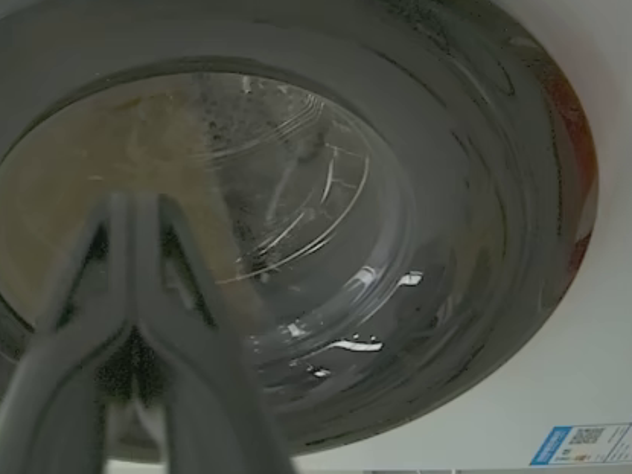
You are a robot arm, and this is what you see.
* **the washing machine door near (510,105) depth (from camera) (metres):** 0.440
* **camera-to-pixel (530,121) distance (metres):** 0.449
* **pixel (337,226) depth (from camera) (metres):** 0.595
* **depth reading for pixel (468,122) (metres):** 0.450
* **farther of pixel (104,162) and pixel (300,265):** pixel (300,265)
* **pixel (367,390) camera range (metres):** 0.631
* **range to pixel (555,355) (metres):** 0.688
